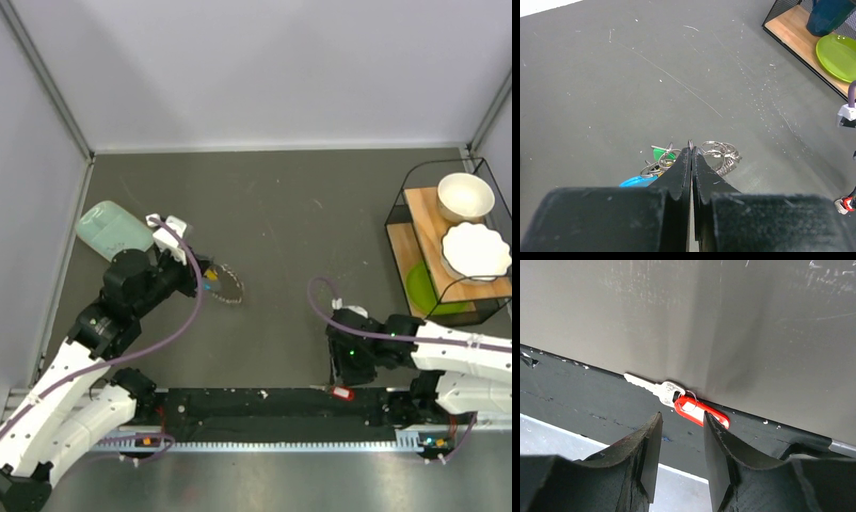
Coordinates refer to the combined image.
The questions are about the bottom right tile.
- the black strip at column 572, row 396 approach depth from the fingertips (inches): 1.8
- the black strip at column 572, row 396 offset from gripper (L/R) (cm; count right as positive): -11.4
